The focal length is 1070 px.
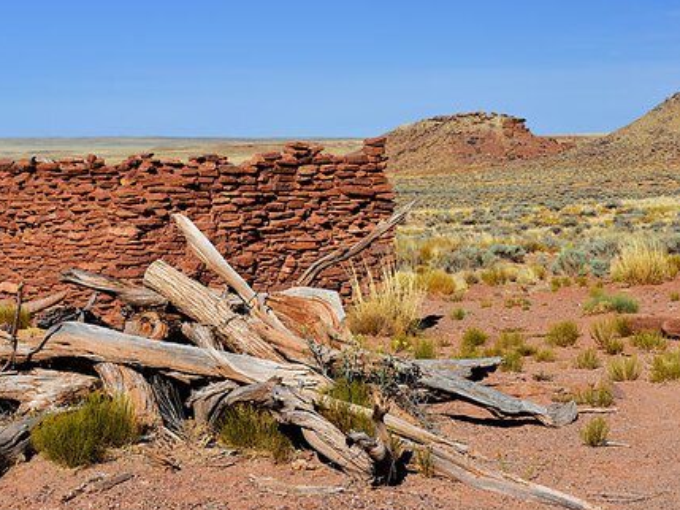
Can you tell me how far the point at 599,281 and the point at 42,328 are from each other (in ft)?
33.4

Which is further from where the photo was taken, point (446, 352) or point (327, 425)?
point (446, 352)

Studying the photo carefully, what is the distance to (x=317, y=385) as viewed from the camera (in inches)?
310

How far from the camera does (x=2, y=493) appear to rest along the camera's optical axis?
698 centimetres

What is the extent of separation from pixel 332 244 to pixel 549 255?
10.0m

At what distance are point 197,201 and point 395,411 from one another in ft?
21.3

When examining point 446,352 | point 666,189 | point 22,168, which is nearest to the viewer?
point 446,352

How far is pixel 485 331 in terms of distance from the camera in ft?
44.5

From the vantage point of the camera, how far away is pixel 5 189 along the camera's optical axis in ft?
48.5

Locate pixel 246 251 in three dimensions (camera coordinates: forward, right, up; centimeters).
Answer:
(1384, -119, 5)

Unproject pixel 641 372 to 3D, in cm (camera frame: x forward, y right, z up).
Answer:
(1065, 304, -120)

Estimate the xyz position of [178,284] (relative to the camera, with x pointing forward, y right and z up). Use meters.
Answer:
(9.18, -1.36, -0.25)

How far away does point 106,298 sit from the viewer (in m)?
13.6

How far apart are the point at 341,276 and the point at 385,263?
0.64 metres

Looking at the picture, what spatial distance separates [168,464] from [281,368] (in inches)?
46.5

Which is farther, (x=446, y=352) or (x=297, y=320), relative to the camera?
(x=446, y=352)

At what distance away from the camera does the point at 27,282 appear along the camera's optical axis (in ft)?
47.6

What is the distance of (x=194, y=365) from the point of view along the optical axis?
8188 millimetres

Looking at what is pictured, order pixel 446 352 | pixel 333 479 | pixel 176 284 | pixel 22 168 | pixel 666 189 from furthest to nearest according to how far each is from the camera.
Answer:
pixel 666 189, pixel 22 168, pixel 446 352, pixel 176 284, pixel 333 479

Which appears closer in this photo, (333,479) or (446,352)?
(333,479)

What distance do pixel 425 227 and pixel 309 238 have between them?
2138cm

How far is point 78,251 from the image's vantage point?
13.7 metres

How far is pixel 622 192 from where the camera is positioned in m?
55.3
